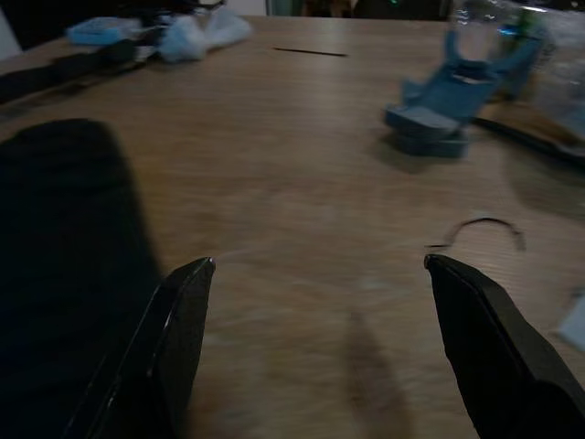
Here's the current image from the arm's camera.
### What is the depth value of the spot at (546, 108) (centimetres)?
~25.3 cm

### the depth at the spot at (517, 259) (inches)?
~7.3 in

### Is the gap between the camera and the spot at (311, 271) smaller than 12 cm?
nope

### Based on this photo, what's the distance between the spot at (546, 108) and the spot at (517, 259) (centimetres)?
~13.1 cm

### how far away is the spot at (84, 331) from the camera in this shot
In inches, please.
~5.3 in

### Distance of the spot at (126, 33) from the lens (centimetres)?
~51.8 cm

